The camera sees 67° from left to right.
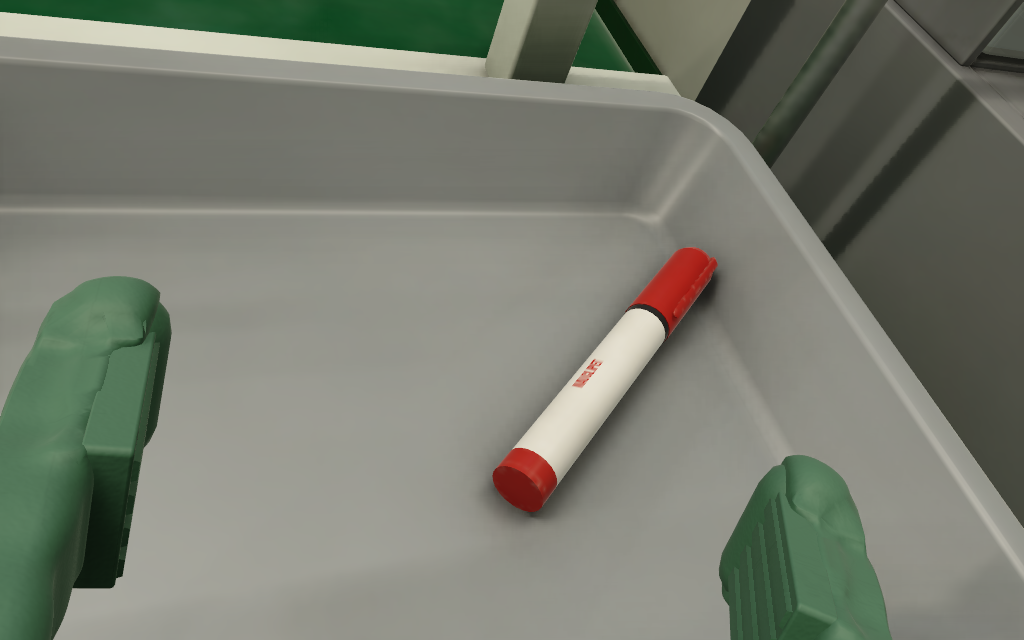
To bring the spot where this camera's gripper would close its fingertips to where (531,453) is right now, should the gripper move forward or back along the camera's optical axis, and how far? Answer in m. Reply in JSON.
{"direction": "forward", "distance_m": 0.087}

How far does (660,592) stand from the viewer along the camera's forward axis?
224mm

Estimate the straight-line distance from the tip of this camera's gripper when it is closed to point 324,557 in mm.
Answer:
89

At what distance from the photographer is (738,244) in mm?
307

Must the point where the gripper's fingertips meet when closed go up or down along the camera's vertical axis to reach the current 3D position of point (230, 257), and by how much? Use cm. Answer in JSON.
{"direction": "up", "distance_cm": 4.2}

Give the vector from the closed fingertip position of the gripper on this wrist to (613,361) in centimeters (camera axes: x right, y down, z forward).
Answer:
(4.1, -0.7, 11.8)

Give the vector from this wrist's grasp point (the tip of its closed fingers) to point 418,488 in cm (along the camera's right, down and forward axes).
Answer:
(-1.9, 2.8, 8.8)

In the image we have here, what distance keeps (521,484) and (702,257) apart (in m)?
0.129

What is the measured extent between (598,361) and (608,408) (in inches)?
0.65

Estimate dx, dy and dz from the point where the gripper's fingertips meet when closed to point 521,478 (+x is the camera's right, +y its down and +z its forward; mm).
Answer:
(10, 24, 84)

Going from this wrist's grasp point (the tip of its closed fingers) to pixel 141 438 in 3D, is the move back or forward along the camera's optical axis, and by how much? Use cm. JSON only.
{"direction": "back", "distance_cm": 4.0}

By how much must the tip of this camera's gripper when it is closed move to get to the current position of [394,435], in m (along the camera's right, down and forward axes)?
(-0.028, 0.014, 0.097)

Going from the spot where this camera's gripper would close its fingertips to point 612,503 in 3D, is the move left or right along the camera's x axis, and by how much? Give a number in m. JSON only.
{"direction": "right", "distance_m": 0.038}

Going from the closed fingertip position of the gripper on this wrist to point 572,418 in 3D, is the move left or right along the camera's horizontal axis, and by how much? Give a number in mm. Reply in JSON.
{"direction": "right", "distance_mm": 26}

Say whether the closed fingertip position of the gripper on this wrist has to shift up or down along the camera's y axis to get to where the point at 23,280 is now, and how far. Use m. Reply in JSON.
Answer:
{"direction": "up", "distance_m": 0.033}

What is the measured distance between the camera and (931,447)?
0.243 meters

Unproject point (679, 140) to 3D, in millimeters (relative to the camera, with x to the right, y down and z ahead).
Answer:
(72, -77, 330)

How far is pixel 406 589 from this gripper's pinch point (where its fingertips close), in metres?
0.087

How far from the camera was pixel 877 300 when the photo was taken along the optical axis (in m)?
0.480

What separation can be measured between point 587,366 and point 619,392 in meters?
0.013
